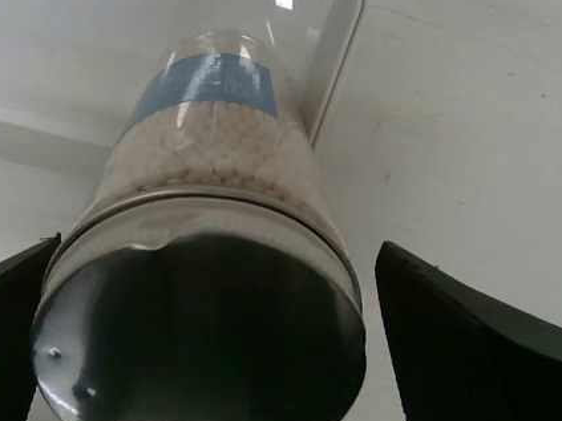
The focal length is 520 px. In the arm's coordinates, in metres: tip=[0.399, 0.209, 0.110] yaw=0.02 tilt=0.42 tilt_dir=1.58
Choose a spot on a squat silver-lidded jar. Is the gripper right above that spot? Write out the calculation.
Squat silver-lidded jar: pixel (198, 337)
Where the gripper would land: (220, 251)
Gap right in the image ~ -0.001 m
Gap up in the image ~ 0.025 m (measured in the arm's xy plane; from this camera angle, the point appears below the landing spot)
Image right, in the arm's axes = (cos(yaw), sin(yaw)) = (cos(0.02), sin(0.02)) = (1.000, 0.020)
Image up, in the arm's axes = (-sin(yaw), cos(yaw)) = (-0.020, 1.000)
Move = gap right * image right + gap up * image up = -0.001 * (1.000, 0.020) + 0.025 * (-0.020, 1.000) = (-0.002, 0.025) m
Goal = tip + move = (0.399, 0.209) + (-0.002, 0.025) = (0.397, 0.234) m
Length of the move = sqrt((-0.002)**2 + 0.025**2) = 0.025 m
Lined up (within 0.02 m)? 0.025 >= 0.02, so no
